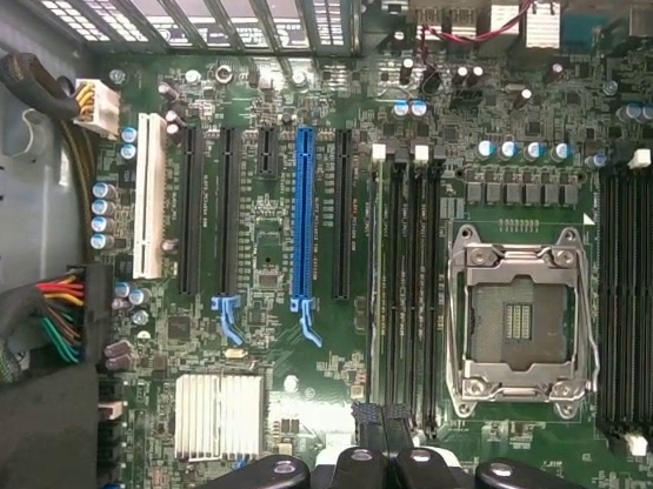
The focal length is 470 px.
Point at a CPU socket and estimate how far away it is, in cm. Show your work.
Pixel: (519, 340)
Opposite edges: (521, 400), (522, 244)
Size in the image = sqrt((522 - 521)^2 + (400 - 244)^2) = 156 px
True size: about 8.4 cm
Distance from the camera = focal length * true size / size in the image = 470 * 8.4 / 156 = 25.3 cm
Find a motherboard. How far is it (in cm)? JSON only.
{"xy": [380, 228], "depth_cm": 25.2}
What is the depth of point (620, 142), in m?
0.255
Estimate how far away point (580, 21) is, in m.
0.245
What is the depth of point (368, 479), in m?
0.090
